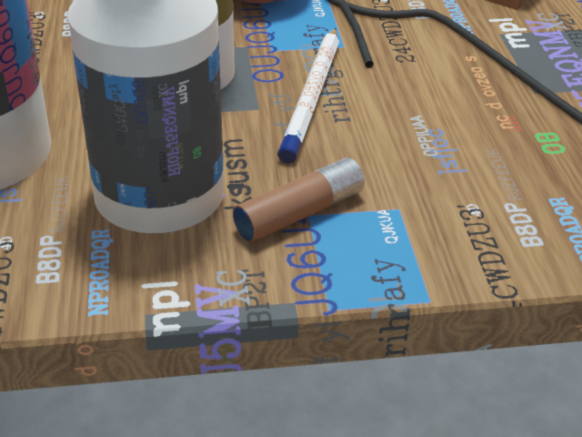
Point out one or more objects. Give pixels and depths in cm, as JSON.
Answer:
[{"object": "pencil", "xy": [308, 99], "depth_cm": 52.7}]

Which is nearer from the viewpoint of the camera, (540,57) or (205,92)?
(205,92)

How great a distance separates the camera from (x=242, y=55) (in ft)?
1.90

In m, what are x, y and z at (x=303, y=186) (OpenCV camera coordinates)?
(0.006, -0.015, 0.454)

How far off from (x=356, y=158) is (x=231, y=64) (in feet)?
0.34

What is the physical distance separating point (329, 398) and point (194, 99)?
3.693 feet

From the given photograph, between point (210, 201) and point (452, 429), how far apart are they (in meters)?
1.08

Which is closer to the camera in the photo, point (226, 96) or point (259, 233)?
point (259, 233)

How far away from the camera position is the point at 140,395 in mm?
1489

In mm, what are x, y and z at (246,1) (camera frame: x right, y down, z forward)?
(-28, -138, 620)

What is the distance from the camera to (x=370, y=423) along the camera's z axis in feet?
4.77

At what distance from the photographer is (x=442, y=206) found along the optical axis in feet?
1.55

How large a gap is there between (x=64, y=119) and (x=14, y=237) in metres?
0.10

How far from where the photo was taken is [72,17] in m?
0.41

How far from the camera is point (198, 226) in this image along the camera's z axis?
0.46 meters

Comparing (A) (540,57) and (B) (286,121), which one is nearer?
(B) (286,121)

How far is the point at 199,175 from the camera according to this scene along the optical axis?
0.44 meters

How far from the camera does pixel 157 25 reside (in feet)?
1.29
